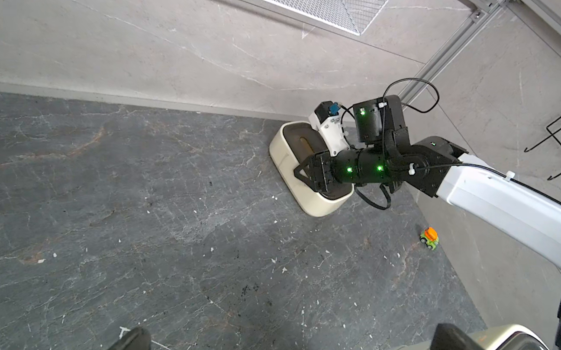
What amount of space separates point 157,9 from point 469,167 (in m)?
0.515

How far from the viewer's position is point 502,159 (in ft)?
2.309

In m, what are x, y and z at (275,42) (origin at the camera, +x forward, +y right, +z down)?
(0.610, -0.010, -0.257)

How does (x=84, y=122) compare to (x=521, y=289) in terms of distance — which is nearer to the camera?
(x=84, y=122)

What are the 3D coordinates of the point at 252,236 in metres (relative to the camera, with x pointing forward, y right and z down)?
(0.529, -0.049, 0.104)

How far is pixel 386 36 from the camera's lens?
699 millimetres

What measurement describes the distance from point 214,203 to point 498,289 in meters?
0.742

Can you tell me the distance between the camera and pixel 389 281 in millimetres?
616

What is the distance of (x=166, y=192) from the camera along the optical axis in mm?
502

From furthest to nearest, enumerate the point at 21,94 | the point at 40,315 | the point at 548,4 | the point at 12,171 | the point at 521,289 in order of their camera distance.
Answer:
the point at 521,289
the point at 548,4
the point at 21,94
the point at 12,171
the point at 40,315

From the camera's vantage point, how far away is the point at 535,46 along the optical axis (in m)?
0.637

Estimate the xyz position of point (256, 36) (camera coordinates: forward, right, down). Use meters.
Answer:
(0.586, -0.046, -0.257)

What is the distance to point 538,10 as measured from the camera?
616 mm

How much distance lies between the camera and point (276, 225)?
56.4cm

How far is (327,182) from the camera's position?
50.7 cm

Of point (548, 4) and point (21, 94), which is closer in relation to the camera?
point (21, 94)

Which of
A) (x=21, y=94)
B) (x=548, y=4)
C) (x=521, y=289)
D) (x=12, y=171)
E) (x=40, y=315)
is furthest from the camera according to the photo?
(x=521, y=289)

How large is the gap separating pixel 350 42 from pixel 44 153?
2.035 feet

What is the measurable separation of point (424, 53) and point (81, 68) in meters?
0.806

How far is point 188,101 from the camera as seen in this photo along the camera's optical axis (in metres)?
0.651

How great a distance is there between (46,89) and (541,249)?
745 mm

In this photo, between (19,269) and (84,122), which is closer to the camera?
(19,269)

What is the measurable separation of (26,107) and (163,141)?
0.201 metres
